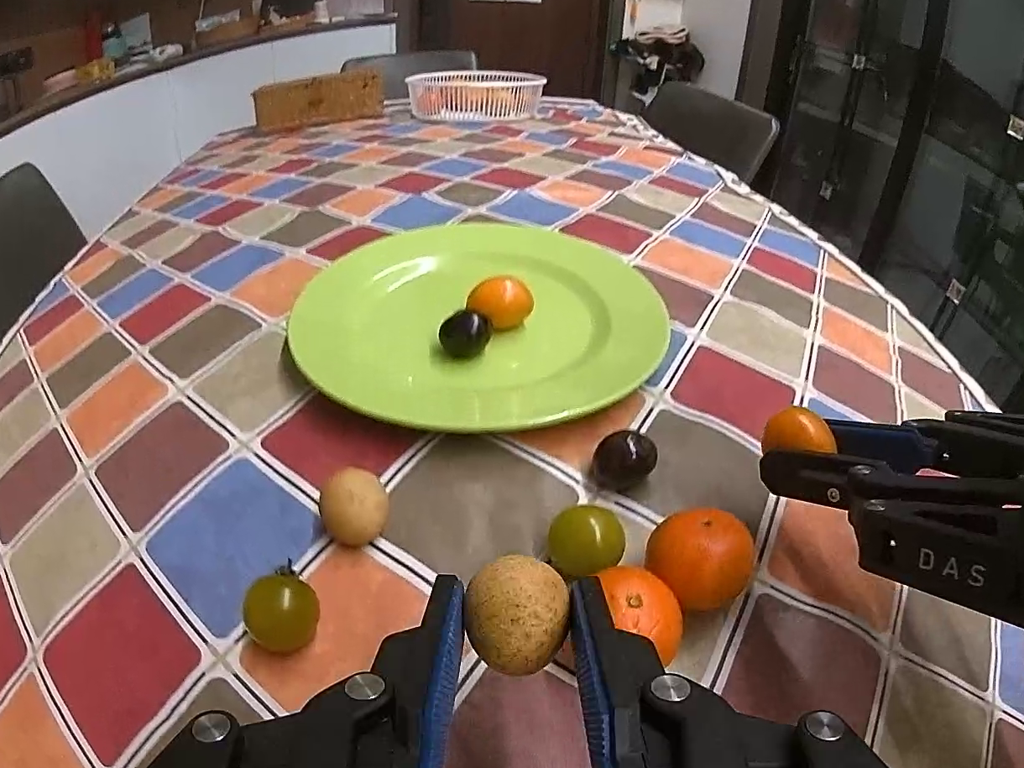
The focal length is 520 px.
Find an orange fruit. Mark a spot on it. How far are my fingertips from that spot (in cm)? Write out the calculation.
Where the fingertips would meet: at (515, 595), depth: about 13.1 cm
Orange fruit: at (502, 303), depth: about 27.6 cm
Ahead = object depth - fingertip depth = 27.6 - 13.1 = 14.5 cm
Right of the fingertips: about -0.8 cm
Down from the fingertips: about -12.2 cm
Total distance = sqrt(ahead^2 + right^2 + down^2) = sqrt(14.5^2 + (-0.8)^2 + (-12.2)^2) = 19.0 cm
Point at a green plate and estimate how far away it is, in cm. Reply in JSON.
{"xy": [582, 384], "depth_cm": 24.7}
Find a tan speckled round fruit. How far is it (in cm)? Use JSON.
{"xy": [519, 612], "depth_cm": 10.8}
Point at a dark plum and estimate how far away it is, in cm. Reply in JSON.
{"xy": [622, 459], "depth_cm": 21.2}
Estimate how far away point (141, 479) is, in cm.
21.1
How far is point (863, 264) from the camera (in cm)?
123.8
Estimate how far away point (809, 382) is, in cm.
29.0
